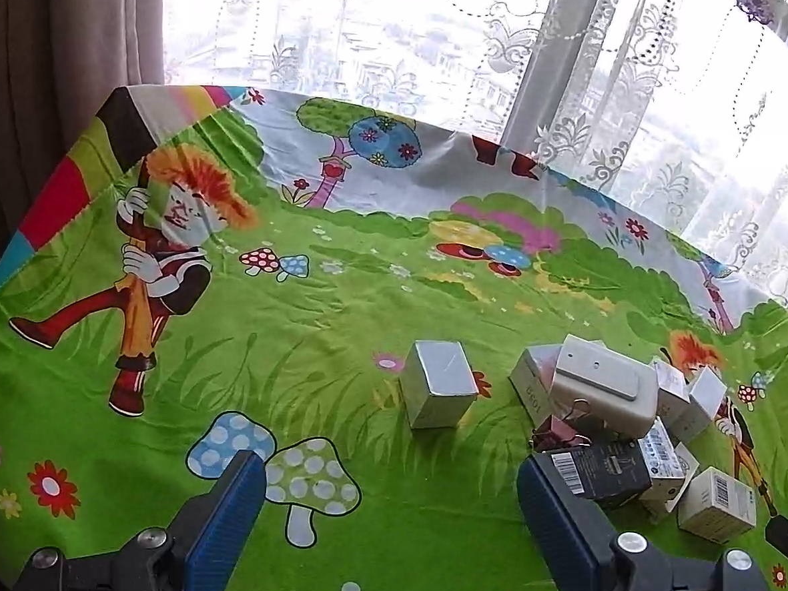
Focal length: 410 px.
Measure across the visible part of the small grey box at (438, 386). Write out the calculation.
Physical size ≈ 5.5 cm
Opposite edges: (436, 341), (441, 426)
Size in the image = √((441 - 436)² + (426 - 341)²) = 85 px
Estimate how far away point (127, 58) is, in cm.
33.7
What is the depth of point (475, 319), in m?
0.353
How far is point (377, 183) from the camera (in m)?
0.481
